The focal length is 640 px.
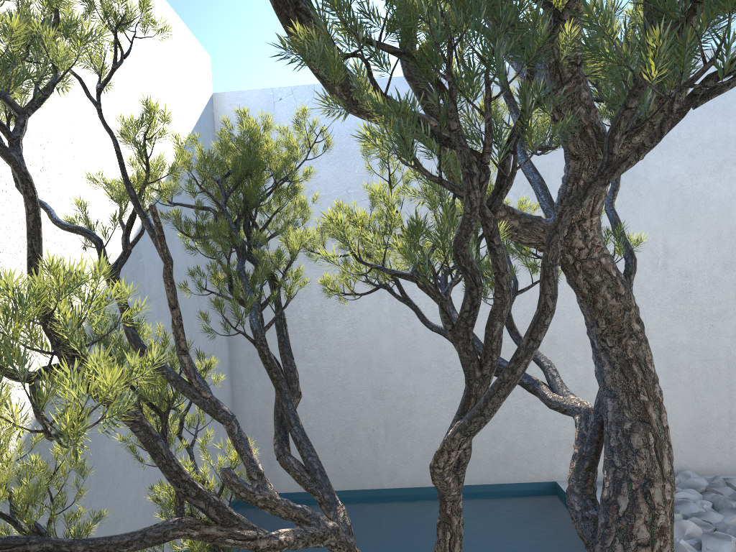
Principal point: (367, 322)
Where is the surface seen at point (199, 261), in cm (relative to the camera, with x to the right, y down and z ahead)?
(-102, -37, 385)

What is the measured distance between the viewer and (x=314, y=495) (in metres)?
1.50

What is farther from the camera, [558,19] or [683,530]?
[683,530]

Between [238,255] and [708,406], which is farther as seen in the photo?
[708,406]

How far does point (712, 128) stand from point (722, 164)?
0.79 feet

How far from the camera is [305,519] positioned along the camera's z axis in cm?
130

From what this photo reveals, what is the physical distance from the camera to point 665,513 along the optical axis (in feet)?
4.12

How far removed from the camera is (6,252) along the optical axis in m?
2.01

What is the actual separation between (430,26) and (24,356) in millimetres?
545

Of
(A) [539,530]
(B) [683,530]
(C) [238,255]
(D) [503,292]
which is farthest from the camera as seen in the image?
(A) [539,530]

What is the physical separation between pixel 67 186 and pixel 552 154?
3000 millimetres

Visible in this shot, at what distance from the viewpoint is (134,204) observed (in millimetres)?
1359

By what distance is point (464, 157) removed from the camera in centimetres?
77

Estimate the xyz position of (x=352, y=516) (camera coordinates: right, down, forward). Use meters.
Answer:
(-0.09, 1.19, 3.89)

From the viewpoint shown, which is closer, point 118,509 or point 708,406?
point 118,509

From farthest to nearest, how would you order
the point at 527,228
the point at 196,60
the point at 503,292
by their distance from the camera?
the point at 196,60, the point at 527,228, the point at 503,292

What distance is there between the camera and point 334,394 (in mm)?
4306

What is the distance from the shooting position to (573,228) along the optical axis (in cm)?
132

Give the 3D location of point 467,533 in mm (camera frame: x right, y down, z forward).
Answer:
(543, 1153, 3466)

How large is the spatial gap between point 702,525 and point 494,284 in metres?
2.18

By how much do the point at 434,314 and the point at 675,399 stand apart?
5.44 feet

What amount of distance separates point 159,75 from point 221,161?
75.0 inches

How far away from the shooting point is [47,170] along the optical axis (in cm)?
228
